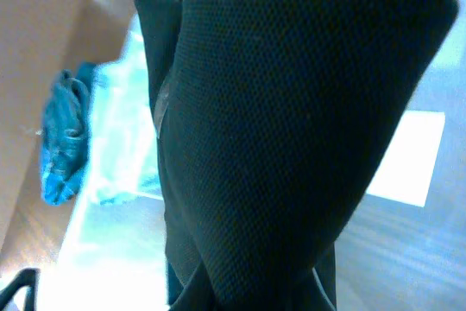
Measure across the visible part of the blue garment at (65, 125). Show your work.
Real size ≈ 27.7 cm
Opposite edges: (59, 203), (70, 73)
Size in the image = √((70 − 59)² + (203 − 73)²) = 130 px
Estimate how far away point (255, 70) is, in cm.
6.1
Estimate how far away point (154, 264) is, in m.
0.383
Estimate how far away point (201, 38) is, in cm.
6.8
